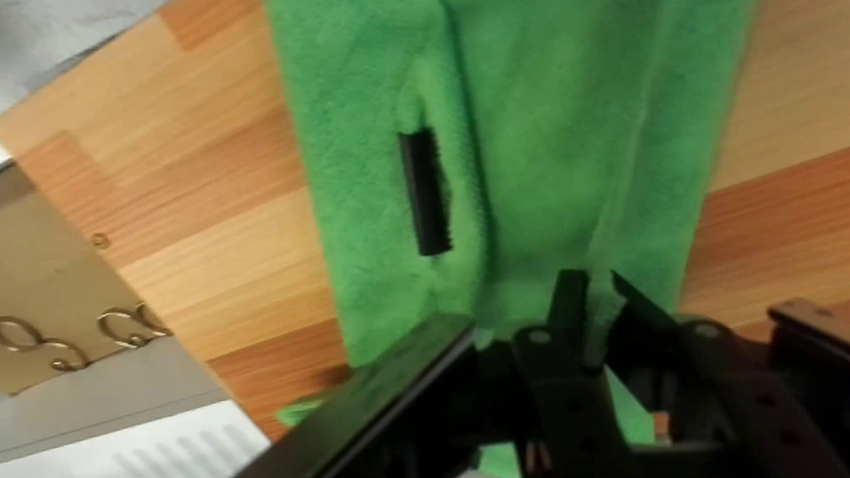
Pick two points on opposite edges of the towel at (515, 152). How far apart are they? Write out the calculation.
True size: about 13.8 cm
Opposite edges: (300, 152), (713, 152)
Size in pixels = 713 - 300 = 413 px
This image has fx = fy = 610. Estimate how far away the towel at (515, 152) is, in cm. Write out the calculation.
Distance from the camera = focal length * true size / size in pixels = 610 * 13.8 / 413 = 20.4 cm
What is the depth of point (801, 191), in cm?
20.8
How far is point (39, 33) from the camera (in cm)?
90.8
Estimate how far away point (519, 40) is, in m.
0.19
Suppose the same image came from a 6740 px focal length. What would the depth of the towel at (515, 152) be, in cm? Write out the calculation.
Distance from the camera = focal length * true size / size in pixels = 6740 * 13.8 / 413 = 225.2 cm
